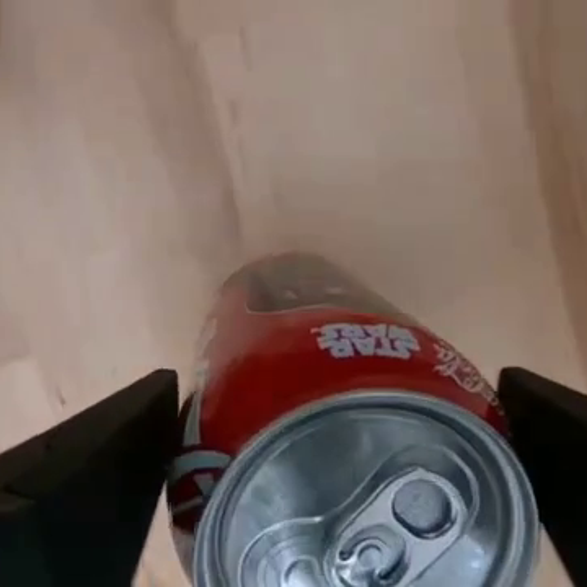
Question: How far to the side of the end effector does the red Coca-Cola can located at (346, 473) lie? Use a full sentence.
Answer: Taken left-right from the claw, the red Coca-Cola can located at (346, 473) is located 3 mm to the left.

